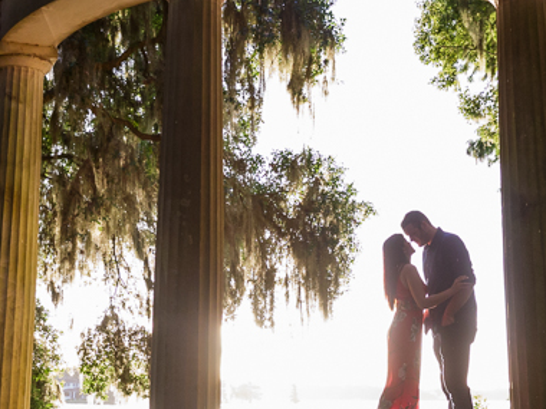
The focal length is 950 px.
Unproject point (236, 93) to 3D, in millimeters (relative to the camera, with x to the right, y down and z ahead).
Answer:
(-851, -2584, 22177)

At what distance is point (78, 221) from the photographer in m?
21.5

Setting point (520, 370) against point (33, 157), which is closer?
point (520, 370)

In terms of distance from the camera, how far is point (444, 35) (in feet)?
83.1

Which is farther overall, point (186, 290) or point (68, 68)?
point (68, 68)

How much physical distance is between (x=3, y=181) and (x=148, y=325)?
9.80m

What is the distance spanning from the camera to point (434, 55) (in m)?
26.1

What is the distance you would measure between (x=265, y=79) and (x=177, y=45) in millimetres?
10296

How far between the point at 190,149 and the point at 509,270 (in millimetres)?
3976

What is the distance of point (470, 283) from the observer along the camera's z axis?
1065 centimetres

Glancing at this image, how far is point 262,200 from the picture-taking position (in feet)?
73.3

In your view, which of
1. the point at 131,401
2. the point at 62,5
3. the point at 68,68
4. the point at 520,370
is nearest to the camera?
the point at 520,370

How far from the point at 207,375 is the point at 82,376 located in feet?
43.7

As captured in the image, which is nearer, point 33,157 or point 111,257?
point 33,157

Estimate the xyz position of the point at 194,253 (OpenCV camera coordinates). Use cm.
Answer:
(-90, 56, 1105)

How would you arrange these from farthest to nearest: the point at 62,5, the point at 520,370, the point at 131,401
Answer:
1. the point at 131,401
2. the point at 62,5
3. the point at 520,370

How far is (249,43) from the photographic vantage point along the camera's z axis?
2193 centimetres

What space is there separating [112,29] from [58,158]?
324 cm

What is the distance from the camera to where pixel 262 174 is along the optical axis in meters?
23.2

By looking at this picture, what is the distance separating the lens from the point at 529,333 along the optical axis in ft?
35.5

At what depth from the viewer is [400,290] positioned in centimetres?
1106

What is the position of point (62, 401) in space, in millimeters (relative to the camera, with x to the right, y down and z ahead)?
(-5342, 4990, 24525)

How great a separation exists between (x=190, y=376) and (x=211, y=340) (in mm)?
473
